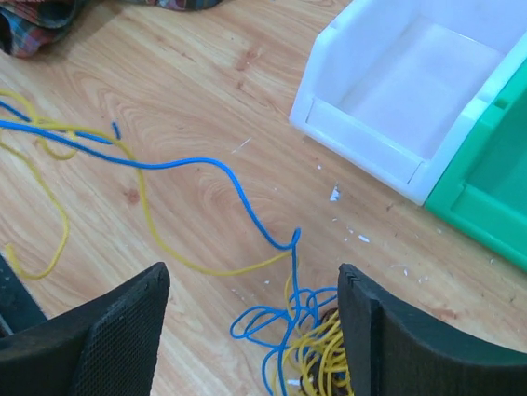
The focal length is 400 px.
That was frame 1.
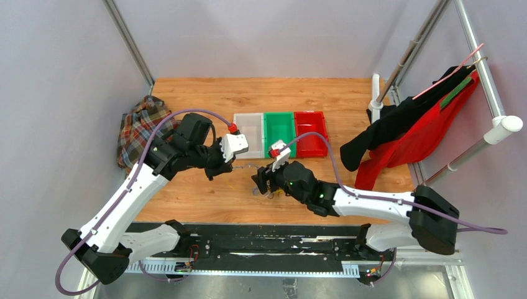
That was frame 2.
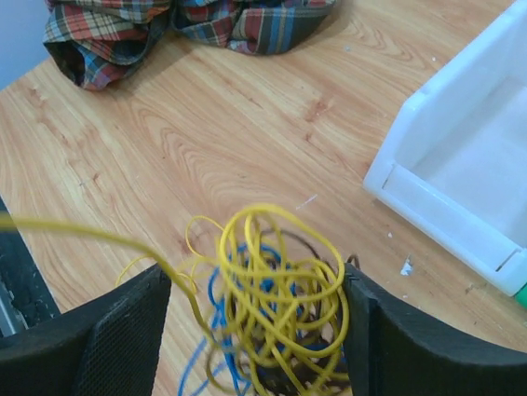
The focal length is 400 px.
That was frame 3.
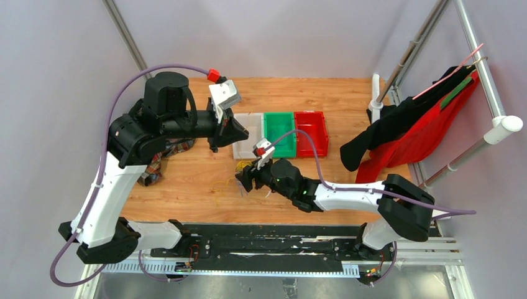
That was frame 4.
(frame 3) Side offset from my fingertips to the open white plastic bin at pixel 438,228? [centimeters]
right by 11.5 centimeters

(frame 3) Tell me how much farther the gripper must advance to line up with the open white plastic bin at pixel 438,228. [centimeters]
roughly 8.4 centimeters

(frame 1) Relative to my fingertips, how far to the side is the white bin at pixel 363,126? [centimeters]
right by 7.2 centimeters

